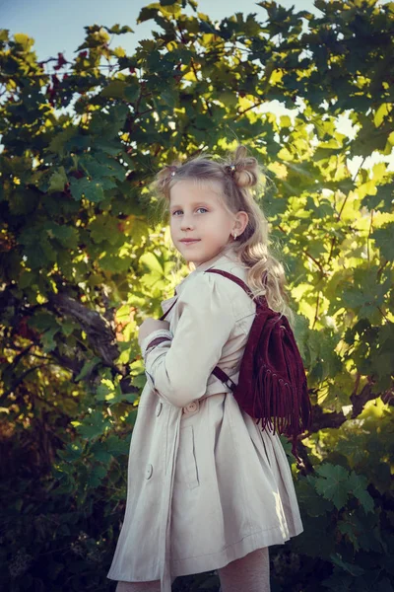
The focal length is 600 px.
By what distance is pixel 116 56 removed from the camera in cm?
321

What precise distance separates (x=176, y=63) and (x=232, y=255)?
1.35 m

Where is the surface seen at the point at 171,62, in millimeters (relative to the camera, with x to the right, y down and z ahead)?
(-105, -972, 2514)

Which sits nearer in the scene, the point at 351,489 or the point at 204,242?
the point at 204,242

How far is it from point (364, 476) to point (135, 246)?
1.61 meters

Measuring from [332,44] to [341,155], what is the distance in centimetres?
55

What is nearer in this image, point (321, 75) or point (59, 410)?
point (321, 75)

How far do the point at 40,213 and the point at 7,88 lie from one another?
917 millimetres

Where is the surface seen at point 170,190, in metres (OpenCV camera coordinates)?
(-0.08, -0.32, 1.85)

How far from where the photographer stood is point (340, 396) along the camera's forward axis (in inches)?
104

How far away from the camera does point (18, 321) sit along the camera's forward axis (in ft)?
10.9

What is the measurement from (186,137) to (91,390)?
141cm

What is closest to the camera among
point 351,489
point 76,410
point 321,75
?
point 351,489

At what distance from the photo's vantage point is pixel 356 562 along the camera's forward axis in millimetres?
2281

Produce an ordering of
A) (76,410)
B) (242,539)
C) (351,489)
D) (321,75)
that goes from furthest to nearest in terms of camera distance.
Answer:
(76,410), (321,75), (351,489), (242,539)

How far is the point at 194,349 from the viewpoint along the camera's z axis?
4.97 feet

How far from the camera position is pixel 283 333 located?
1.68m

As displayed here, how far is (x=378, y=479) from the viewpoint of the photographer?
249 cm

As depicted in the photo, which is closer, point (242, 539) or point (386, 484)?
point (242, 539)

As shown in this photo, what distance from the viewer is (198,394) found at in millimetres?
1540

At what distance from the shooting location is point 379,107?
2689 millimetres

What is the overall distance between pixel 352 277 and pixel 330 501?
1.04 metres

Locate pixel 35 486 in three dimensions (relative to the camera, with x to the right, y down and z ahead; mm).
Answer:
(-959, 1134, 3584)
